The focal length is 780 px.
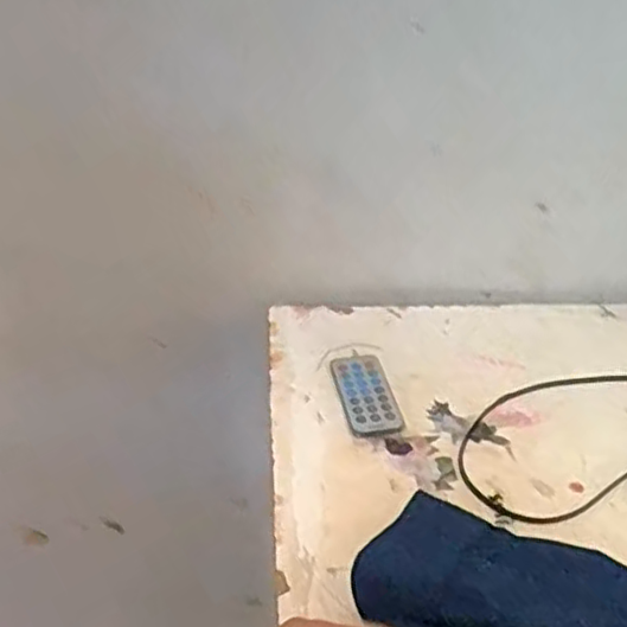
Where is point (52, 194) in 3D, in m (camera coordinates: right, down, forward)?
(-0.211, -0.096, 0.628)

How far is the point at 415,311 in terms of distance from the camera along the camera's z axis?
26.92 inches

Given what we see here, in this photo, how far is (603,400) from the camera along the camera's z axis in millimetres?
615

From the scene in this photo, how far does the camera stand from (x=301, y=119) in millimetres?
585

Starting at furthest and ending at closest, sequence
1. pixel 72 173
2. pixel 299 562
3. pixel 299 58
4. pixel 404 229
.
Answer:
pixel 404 229, pixel 72 173, pixel 299 58, pixel 299 562

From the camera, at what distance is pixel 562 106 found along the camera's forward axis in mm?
629

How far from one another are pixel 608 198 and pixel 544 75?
121 millimetres

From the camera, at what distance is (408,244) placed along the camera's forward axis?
68.4cm

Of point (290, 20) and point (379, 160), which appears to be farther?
point (379, 160)

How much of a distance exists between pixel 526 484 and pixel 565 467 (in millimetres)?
31

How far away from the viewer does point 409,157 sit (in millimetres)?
628

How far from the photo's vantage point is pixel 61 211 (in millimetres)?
656

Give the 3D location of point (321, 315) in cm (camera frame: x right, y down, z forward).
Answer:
(0.7, 0.3, 68.0)

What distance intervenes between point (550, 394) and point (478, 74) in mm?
246

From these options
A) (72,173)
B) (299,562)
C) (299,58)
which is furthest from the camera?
(72,173)

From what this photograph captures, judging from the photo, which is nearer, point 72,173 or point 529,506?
point 529,506

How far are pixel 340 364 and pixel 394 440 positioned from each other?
0.279 feet

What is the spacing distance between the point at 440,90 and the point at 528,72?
0.222 ft

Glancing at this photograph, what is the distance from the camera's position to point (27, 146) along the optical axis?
54.5 centimetres

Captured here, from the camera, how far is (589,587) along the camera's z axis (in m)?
0.428

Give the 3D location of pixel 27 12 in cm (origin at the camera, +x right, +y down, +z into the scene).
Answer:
(-13.6, -14.3, 37.6)

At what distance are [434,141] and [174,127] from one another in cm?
19.9

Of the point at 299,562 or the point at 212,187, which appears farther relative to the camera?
the point at 212,187
